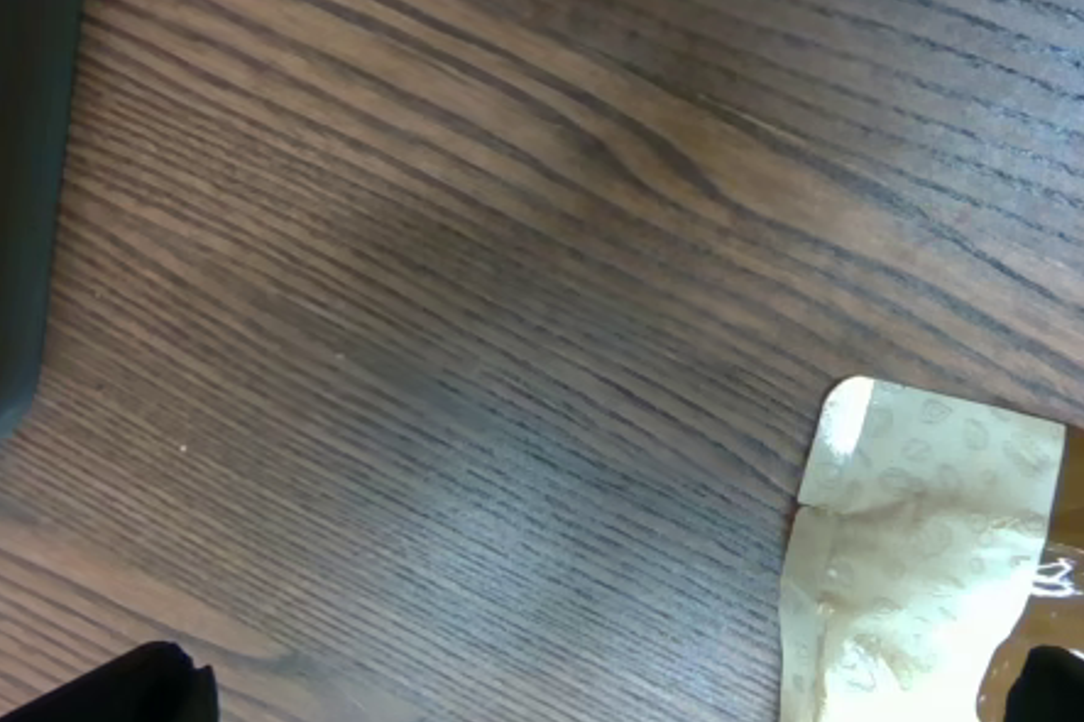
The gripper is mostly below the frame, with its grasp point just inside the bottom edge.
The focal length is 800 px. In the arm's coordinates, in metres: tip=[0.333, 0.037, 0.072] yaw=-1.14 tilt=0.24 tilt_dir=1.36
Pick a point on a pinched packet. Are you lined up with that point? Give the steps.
Pinched packet: pixel (1002, 534)
Spot straight below the gripper: (649, 455)
Error right in the image ≈ 0.072 m
Error up in the image ≈ -0.011 m
Image right, in the arm's axes = (cos(yaw), sin(yaw)) = (cos(-1.14), sin(-1.14)) = (0.418, -0.909)
Image up, in the arm's axes = (-sin(yaw), cos(yaw)) = (0.909, 0.418)
Move = error right × image right + error up × image up = 0.072 × (0.418, -0.909) + (-0.011) × (0.909, 0.418) = (0.020, -0.070) m
Target = tip + move = (0.333, 0.037) + (0.020, -0.070) = (0.353, -0.033) m
Length of the move = √(0.020² + (-0.070)²) = 0.073 m
Lined up (within 0.02 m)? 0.073 ≥ 0.02, so no
